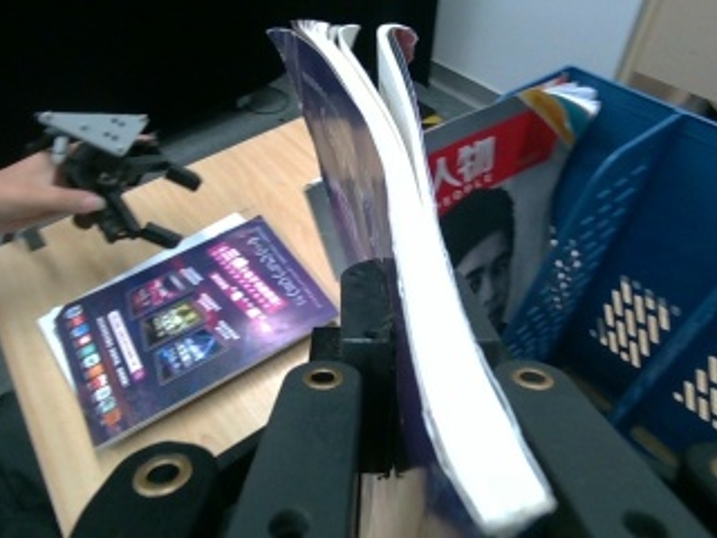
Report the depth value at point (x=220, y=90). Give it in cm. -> 184.9cm
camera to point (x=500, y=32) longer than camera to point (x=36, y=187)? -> yes
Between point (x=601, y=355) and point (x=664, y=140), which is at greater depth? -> point (x=601, y=355)
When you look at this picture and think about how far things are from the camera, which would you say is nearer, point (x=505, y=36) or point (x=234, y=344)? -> point (x=234, y=344)
